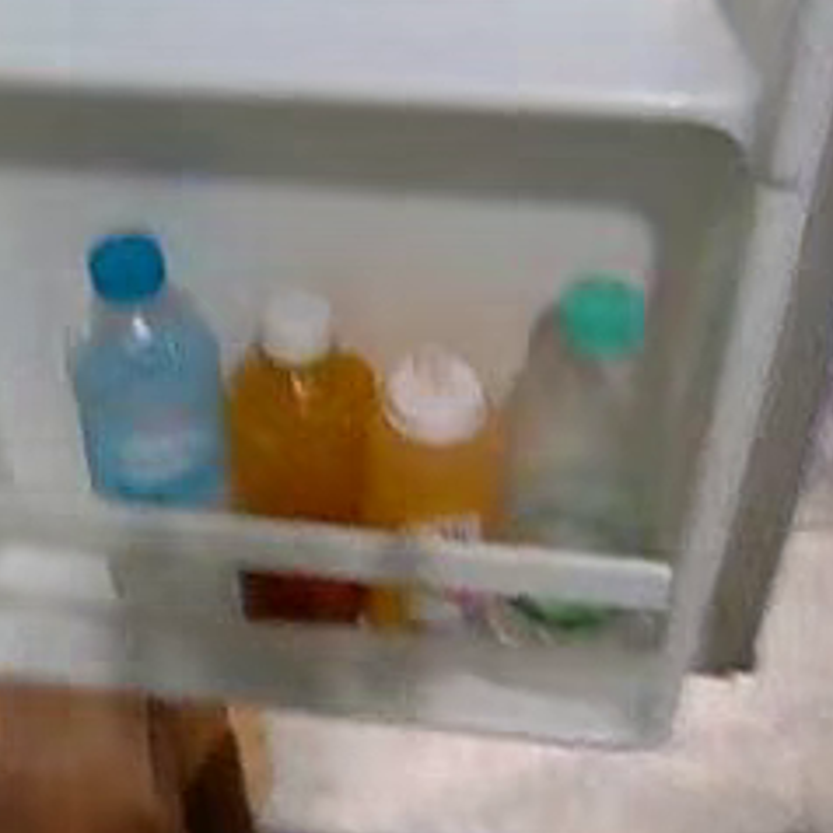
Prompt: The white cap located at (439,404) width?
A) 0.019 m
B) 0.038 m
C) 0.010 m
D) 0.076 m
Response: B

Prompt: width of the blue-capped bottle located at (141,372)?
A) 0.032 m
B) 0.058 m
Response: B

